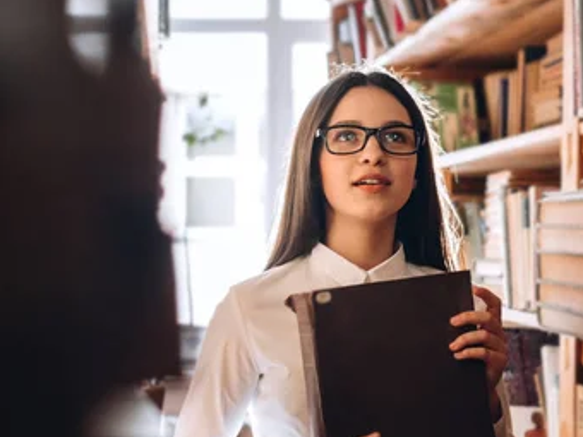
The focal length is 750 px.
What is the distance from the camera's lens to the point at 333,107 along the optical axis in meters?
1.17

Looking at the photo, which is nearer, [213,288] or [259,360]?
[259,360]

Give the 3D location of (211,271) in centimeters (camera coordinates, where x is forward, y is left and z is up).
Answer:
(325, 35, -23)

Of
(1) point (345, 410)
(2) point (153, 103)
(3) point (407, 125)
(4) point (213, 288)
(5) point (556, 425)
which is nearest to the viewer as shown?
(2) point (153, 103)

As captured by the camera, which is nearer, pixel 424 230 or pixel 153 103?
pixel 153 103

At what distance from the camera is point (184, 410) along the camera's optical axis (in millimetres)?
1057

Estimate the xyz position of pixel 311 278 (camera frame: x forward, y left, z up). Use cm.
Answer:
(118, -3, -10)

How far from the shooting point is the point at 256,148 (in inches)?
134

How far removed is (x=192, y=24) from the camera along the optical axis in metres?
3.41

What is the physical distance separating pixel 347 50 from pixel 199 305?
1259 millimetres

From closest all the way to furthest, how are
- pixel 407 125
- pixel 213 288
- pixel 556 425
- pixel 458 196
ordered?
pixel 407 125 → pixel 556 425 → pixel 458 196 → pixel 213 288

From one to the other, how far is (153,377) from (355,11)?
3.06 meters

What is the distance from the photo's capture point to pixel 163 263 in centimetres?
22

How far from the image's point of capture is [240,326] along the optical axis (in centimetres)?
110

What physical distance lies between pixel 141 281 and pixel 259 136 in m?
3.22

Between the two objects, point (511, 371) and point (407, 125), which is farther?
point (511, 371)

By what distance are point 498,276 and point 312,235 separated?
3.53 feet

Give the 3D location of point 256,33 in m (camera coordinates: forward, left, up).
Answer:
(3.46, 0.16, 0.85)

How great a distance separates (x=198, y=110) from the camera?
339cm

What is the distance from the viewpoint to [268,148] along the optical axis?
3366 millimetres

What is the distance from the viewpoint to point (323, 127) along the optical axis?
1162mm

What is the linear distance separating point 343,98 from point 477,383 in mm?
473

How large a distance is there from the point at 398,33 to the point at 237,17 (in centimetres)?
102
